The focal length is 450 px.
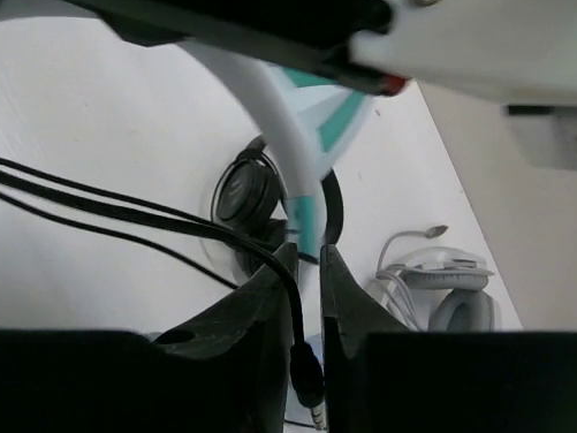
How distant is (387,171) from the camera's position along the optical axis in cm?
64.0

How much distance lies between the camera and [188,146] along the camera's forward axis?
443 millimetres

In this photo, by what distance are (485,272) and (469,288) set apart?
0.107 ft

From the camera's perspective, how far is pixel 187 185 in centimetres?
43.4

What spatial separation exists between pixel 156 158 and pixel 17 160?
0.108 metres

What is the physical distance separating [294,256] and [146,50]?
1.228ft

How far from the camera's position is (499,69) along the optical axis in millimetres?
78

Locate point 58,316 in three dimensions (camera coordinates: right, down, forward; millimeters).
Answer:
(-168, 73, 348)

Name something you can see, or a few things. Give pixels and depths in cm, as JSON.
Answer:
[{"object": "headband", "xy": [282, 141], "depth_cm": 16.8}]

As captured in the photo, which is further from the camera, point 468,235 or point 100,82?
point 468,235

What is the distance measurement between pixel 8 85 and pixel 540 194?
2.286 feet

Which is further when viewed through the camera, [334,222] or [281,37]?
[334,222]

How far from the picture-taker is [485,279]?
1.879 feet

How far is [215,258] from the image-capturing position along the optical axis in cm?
43.9

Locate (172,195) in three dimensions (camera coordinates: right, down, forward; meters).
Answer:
(-0.106, -0.020, 0.423)

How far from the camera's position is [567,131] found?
0.290ft

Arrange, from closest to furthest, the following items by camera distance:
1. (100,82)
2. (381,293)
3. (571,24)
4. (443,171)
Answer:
(571,24) → (100,82) → (381,293) → (443,171)

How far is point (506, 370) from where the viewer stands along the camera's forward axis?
0.031 m
